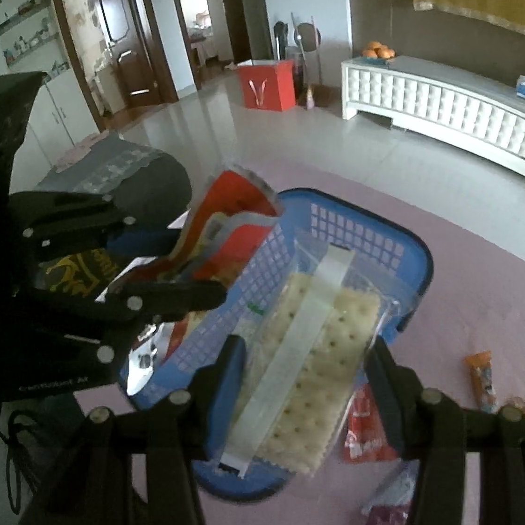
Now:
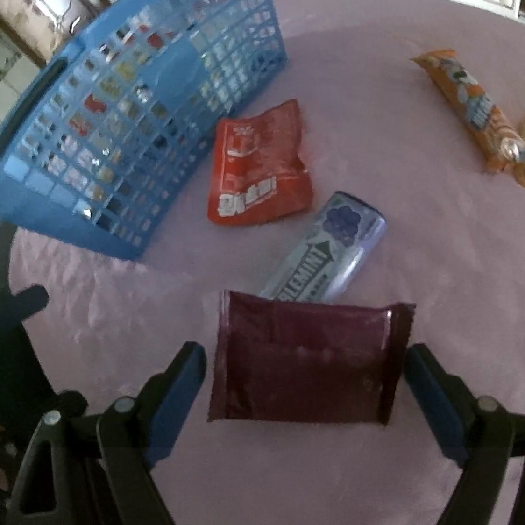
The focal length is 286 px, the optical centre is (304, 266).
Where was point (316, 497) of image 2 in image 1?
out of view
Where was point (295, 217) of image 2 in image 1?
[388, 461]
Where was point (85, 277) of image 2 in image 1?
hidden
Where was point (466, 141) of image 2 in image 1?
hidden
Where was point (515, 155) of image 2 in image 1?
hidden
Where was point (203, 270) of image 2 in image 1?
[337, 480]
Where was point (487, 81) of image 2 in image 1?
[499, 370]
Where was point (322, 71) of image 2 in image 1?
[409, 350]
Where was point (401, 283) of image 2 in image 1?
hidden
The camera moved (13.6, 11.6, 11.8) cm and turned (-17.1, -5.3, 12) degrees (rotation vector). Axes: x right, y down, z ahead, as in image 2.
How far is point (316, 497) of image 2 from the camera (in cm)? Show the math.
Match in image 1: out of view, so can't triangulate
Depth: about 8.9 cm
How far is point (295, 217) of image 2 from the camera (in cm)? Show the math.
Match in image 1: (388, 461)
Lens distortion: too large to triangulate
Depth: about 13.2 cm
